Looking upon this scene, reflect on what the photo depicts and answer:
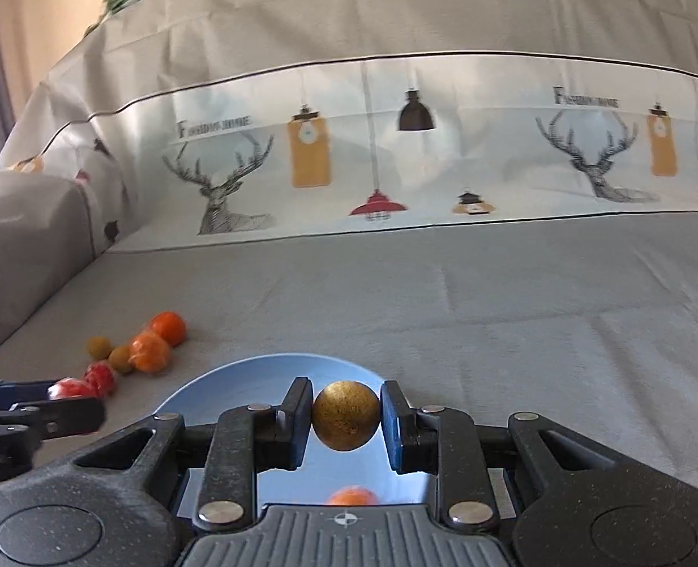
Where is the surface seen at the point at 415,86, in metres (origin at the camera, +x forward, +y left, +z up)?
(0.587, -0.100, 0.297)

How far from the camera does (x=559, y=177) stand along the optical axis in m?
0.593

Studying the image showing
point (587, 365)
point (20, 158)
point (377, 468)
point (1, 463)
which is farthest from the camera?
point (20, 158)

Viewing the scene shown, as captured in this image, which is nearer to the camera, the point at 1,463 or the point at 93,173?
the point at 1,463

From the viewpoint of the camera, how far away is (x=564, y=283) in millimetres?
406

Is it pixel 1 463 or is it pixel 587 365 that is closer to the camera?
pixel 1 463

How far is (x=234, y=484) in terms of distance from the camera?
0.213 ft

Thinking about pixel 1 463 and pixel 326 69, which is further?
pixel 326 69

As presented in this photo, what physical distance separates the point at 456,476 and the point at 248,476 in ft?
0.120

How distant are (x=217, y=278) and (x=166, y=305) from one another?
72 millimetres

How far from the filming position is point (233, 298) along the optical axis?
0.460m

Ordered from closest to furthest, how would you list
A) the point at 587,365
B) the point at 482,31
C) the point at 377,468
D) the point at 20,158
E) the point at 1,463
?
the point at 1,463 < the point at 377,468 < the point at 587,365 < the point at 482,31 < the point at 20,158

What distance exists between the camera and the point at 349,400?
0.125m

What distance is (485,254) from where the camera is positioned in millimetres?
471

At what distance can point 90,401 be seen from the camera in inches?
7.22

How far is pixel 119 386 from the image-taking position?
34.7cm

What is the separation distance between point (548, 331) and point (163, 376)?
0.352 m

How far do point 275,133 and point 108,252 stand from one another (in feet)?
1.060

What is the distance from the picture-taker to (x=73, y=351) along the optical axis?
394 millimetres

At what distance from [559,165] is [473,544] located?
2.207 feet

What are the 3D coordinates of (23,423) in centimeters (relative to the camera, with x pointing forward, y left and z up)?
(13.5, 14.0, -5.9)

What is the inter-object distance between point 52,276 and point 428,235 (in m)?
0.500

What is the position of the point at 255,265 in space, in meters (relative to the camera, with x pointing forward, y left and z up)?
(0.514, 0.115, 0.022)
